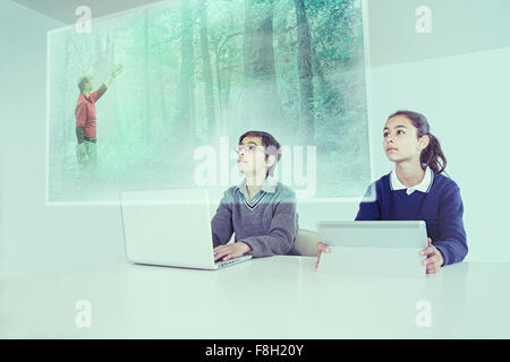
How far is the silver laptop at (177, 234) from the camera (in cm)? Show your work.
Opposite edges: (125, 256), (251, 256)
Physical size ~ 36.9 cm
Size in the image = 251 - 125 = 126 px
Focal length ~ 400 px
Depth = focal length * physical size / size in the image = 400 * 36.9 / 126 = 117.1 cm
